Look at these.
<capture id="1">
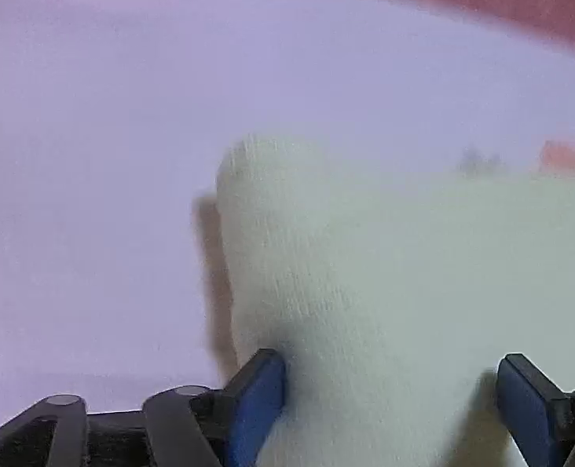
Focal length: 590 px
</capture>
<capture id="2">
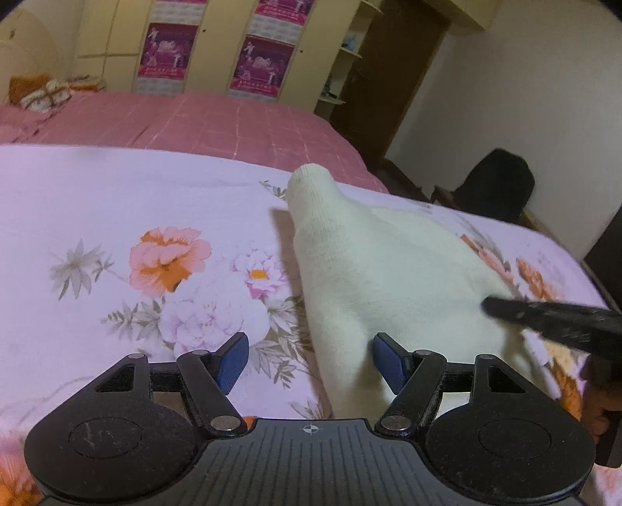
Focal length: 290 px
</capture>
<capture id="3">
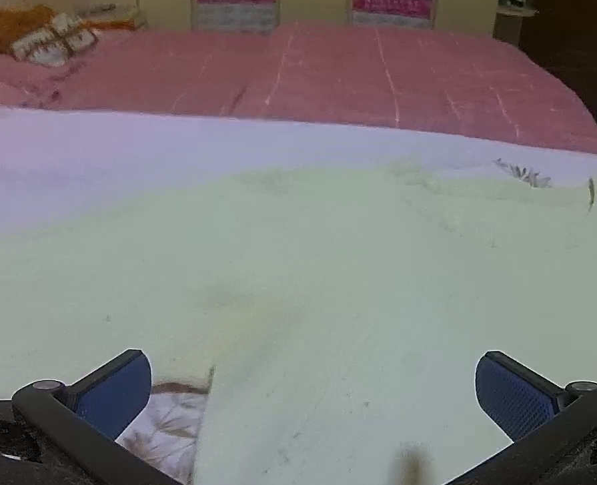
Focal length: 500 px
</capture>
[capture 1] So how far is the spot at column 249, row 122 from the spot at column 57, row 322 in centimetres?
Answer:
11.5 cm
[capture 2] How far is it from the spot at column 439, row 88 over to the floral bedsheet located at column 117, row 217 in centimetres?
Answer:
338.8 cm
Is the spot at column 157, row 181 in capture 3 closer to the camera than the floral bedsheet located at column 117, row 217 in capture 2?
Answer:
no
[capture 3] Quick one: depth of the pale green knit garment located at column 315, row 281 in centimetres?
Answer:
25.5 cm
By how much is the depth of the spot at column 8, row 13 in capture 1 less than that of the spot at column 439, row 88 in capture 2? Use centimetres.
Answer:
225.7 cm
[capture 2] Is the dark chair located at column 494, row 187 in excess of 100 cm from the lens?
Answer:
yes
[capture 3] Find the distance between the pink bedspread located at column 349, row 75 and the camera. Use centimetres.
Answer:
131.7 cm
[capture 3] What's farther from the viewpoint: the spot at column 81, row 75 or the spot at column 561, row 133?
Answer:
the spot at column 81, row 75
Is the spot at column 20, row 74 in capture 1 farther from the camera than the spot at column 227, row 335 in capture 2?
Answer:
yes
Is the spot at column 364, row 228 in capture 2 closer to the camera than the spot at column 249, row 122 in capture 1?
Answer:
yes
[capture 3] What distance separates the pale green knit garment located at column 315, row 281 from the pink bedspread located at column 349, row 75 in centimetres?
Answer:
117.0 cm
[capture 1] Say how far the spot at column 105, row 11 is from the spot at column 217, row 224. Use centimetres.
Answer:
14.2 cm
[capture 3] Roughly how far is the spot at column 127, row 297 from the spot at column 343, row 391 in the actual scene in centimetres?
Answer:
11.6 cm
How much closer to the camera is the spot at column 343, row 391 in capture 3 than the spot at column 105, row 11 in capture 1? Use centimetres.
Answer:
7.0 cm
